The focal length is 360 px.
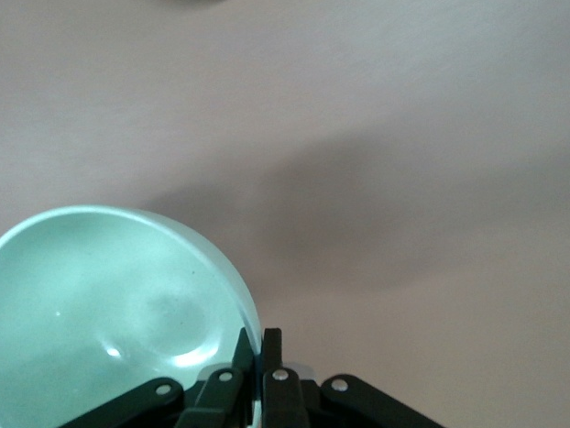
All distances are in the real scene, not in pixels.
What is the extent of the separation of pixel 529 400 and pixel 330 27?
14.43 inches

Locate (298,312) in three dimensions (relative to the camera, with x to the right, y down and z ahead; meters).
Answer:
(0.012, 0.089, 0.321)

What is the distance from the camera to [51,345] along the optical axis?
0.174 m

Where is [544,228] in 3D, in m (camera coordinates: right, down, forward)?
(0.204, 0.012, 0.275)

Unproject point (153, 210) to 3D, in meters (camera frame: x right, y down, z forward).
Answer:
(-0.114, -0.003, 0.306)

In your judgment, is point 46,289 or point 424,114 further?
point 424,114

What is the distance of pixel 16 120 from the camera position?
0.969 feet

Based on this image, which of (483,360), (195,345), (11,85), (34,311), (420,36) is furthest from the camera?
(483,360)

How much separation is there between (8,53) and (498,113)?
378mm

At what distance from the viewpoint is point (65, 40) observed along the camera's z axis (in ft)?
0.891

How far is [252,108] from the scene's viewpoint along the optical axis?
272 mm

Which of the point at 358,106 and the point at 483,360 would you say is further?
the point at 483,360

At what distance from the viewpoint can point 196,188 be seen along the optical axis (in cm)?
29.6

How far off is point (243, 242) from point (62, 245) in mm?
160

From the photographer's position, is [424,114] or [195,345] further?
[424,114]

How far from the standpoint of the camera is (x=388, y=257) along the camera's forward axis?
0.296m

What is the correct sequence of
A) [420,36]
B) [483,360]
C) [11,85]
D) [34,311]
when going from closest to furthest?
1. [34,311]
2. [420,36]
3. [11,85]
4. [483,360]

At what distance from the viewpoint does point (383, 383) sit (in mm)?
330

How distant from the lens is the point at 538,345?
305 millimetres

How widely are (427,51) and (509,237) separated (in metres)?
0.158

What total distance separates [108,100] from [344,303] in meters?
0.260

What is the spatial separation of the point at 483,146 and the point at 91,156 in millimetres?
313

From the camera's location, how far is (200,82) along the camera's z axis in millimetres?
270
